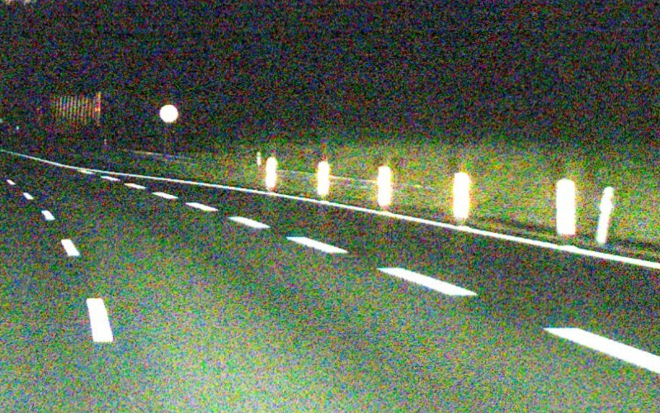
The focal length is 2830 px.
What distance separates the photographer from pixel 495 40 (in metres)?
69.9

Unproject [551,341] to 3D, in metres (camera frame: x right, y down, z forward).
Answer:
(1.79, 1.09, 23.00)

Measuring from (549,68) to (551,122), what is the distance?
1884mm

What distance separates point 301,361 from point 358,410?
368 centimetres

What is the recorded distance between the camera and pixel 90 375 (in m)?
19.0

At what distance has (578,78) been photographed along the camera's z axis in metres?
68.3

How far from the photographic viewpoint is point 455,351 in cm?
2158

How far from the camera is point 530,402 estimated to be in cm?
1735

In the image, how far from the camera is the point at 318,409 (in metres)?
16.8

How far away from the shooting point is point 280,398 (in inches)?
691

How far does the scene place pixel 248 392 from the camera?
1784 centimetres

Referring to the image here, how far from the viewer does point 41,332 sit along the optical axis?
23190 millimetres

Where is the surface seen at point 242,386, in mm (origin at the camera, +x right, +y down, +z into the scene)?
(-571, 1162, 18341)

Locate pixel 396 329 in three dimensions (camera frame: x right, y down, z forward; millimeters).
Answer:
(569, 1047, 24249)

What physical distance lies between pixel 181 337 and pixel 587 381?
490 cm
